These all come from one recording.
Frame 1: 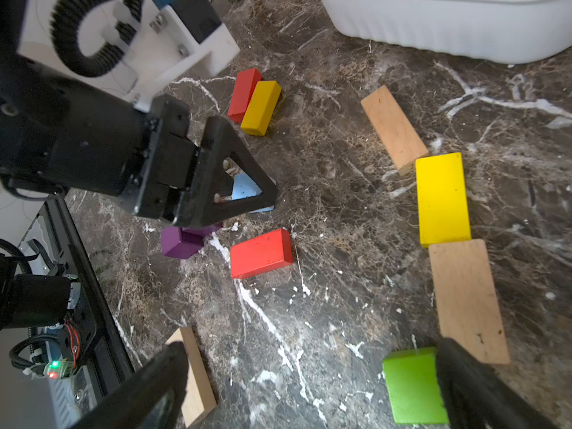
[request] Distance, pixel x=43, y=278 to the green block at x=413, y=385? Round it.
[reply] around 46 centimetres
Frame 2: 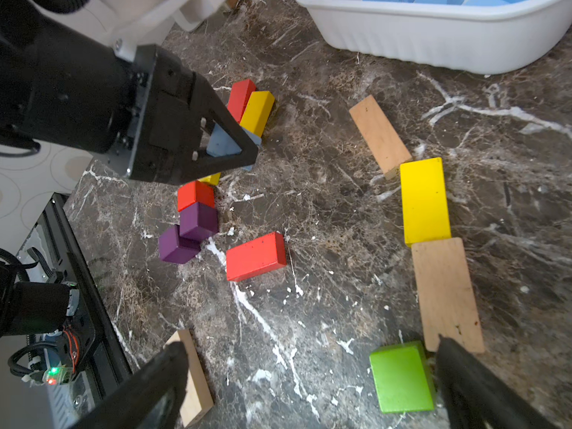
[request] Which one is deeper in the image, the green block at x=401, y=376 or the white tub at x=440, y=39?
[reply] the white tub
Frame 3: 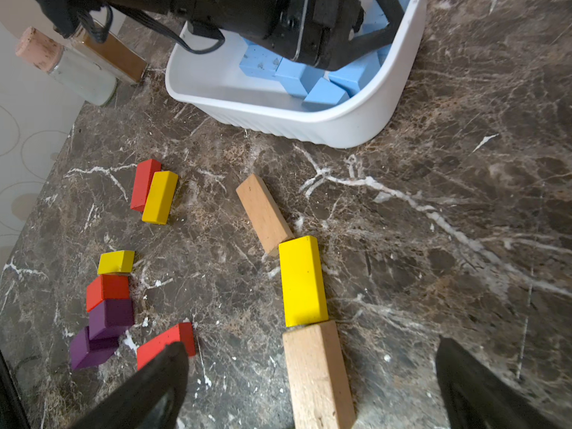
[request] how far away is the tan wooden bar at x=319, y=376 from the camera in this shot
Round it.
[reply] around 16 centimetres
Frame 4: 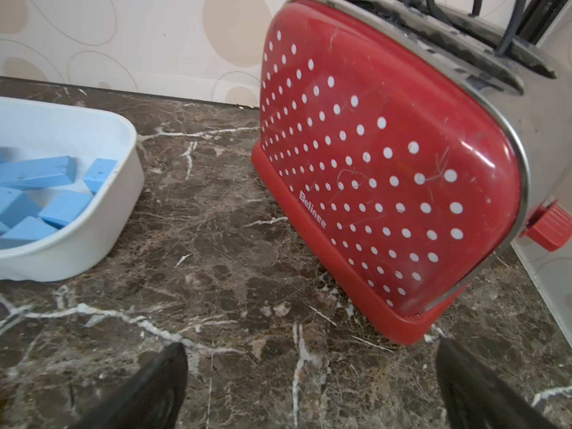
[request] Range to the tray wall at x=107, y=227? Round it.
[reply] around 24 centimetres
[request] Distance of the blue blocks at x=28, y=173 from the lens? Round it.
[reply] around 29 centimetres
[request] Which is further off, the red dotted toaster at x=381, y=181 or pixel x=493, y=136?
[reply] the red dotted toaster at x=381, y=181
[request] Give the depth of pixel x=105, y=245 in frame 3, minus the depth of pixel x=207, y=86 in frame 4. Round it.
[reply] -7 centimetres
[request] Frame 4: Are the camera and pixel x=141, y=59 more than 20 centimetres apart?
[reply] yes
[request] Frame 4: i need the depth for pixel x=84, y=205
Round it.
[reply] around 26 centimetres
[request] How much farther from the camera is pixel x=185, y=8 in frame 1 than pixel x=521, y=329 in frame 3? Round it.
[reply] 3 centimetres
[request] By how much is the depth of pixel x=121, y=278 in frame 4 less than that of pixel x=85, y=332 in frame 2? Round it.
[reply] 11 centimetres
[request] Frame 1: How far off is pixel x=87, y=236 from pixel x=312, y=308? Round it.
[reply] around 43 centimetres
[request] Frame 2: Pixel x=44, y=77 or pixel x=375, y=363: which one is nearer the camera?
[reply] pixel x=44, y=77
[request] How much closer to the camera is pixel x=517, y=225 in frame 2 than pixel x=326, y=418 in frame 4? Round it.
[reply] 4 centimetres
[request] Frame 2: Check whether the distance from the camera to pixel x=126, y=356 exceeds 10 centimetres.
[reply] yes
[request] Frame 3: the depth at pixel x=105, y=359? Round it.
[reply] around 31 centimetres
